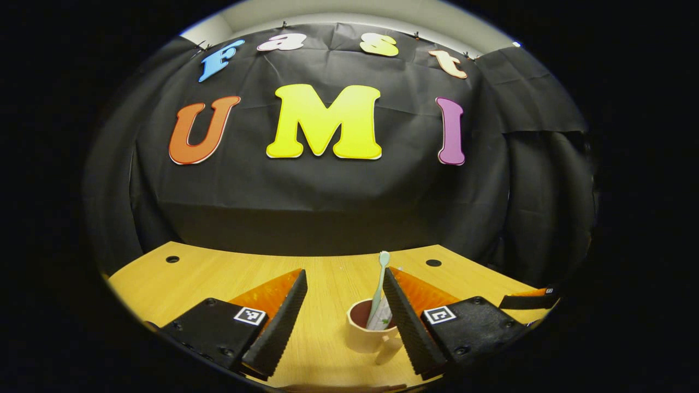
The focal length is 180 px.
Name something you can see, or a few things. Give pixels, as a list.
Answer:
- pale green toothbrush (379, 284)

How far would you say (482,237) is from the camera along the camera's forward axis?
73.5 cm

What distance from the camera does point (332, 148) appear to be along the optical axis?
0.507m

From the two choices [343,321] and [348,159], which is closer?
[343,321]

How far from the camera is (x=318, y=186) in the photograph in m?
0.506

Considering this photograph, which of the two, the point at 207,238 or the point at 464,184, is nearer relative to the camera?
the point at 207,238

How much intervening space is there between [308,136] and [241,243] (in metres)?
0.447

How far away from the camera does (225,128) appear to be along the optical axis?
418 mm

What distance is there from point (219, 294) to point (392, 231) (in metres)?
0.573

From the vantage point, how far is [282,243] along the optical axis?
518 millimetres

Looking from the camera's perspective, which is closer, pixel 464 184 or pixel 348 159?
pixel 348 159

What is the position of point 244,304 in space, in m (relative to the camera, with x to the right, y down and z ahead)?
(-0.059, 0.067, 0.070)

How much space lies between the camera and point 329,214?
530mm

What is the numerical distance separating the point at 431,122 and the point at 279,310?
0.740 m

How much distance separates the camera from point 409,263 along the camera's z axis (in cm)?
54.8

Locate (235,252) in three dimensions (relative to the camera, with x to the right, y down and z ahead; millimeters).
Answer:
(-385, 200, 489)

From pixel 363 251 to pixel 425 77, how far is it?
87.5 centimetres

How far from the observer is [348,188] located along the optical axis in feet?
1.726
